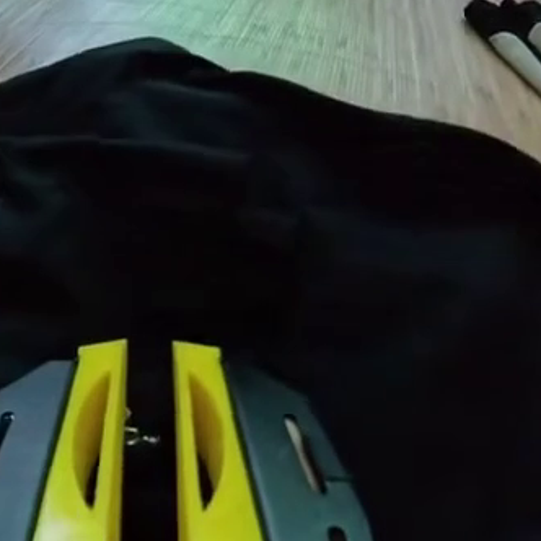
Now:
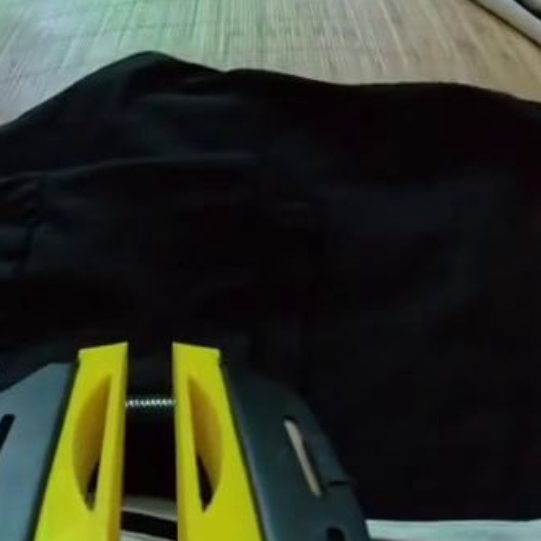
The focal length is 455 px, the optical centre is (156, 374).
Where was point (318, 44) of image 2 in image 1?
[336, 57]
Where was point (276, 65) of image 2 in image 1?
[285, 68]
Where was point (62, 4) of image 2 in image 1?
out of view
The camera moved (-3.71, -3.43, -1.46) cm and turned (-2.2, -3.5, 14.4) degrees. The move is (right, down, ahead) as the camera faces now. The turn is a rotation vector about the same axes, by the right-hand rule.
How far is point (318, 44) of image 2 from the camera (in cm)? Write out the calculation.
Match in image 1: (336, 57)
Lens distortion: too large to triangulate
Estimated depth ≈ 30.0 cm
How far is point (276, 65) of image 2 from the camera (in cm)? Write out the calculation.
Match in image 1: (285, 68)
Lens distortion: too large to triangulate
Estimated depth ≈ 29.8 cm
